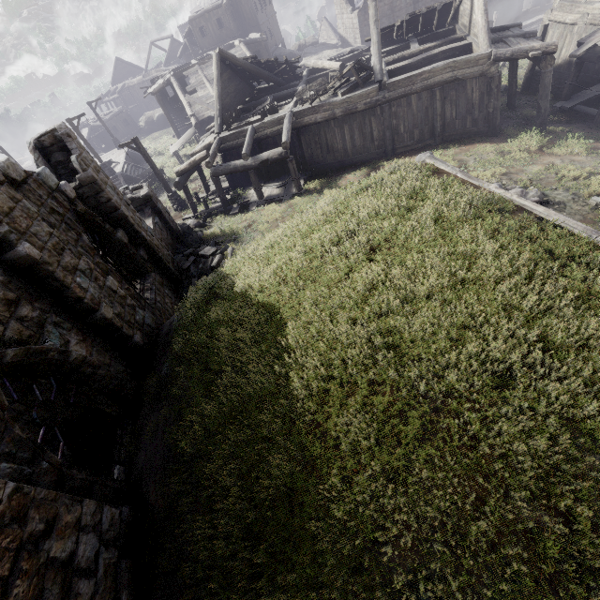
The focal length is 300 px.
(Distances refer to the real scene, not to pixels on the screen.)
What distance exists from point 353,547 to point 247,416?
1.82m

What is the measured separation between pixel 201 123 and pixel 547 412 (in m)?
30.6

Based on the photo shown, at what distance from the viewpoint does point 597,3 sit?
1496 centimetres

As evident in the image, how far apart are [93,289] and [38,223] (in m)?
1.45

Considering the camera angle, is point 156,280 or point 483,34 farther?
point 483,34

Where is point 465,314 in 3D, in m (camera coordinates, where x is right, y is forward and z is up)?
(1.94, 3.52, -0.17)

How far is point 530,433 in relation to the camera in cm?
262

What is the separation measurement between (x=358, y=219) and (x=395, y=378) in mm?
3349

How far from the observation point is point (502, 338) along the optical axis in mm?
3061

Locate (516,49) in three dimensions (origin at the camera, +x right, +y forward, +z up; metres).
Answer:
(9.07, 12.59, 10.52)

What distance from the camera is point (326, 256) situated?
16.8 ft

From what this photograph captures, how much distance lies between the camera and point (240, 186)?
62.7 ft

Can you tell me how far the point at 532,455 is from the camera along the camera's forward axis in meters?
2.61

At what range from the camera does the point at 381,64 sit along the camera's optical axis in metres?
14.6

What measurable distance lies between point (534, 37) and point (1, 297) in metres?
21.3

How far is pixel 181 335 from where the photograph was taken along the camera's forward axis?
5781 mm

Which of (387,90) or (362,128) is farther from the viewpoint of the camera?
(362,128)

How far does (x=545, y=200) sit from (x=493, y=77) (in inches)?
286

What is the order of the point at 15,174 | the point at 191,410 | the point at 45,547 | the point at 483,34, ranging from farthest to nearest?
1. the point at 483,34
2. the point at 15,174
3. the point at 191,410
4. the point at 45,547

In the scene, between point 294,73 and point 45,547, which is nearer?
point 45,547

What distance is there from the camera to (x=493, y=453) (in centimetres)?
266

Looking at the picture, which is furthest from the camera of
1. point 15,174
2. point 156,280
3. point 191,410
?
point 156,280

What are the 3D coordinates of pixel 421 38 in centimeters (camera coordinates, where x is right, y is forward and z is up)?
(711, 1758, 1530)
